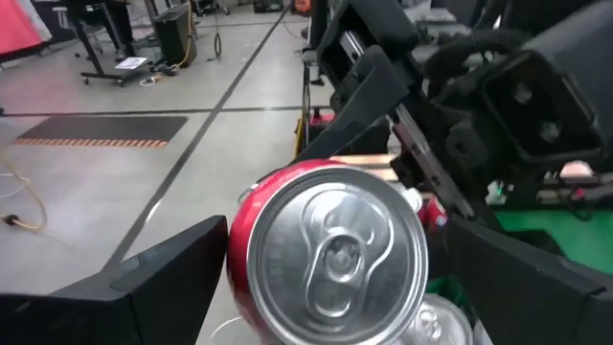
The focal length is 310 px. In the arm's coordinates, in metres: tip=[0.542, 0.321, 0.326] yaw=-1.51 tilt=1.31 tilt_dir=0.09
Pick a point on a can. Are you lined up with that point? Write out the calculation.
Can: at (329, 249)
Going straight down, the gripper lands at: (337, 229)
Error right in the image: about -0.003 m
Error up in the image: about -0.019 m
Image right, in the arm's axes = (cos(yaw), sin(yaw)) = (cos(-1.51), sin(-1.51)) = (0.061, -0.998)
Image up, in the arm's axes = (-sin(yaw), cos(yaw)) = (0.998, 0.061)
Move = error right * image right + error up * image up = -0.003 * (0.061, -0.998) + (-0.019) * (0.998, 0.061) = (-0.019, 0.002) m
New position = tip + move = (0.542, 0.321) + (-0.019, 0.002) = (0.523, 0.323) m
Length of the move = sqrt((-0.019)^2 + 0.002^2) = 0.019 m
Lined up (within 0.02 m)? 0.019 < 0.02, so yes
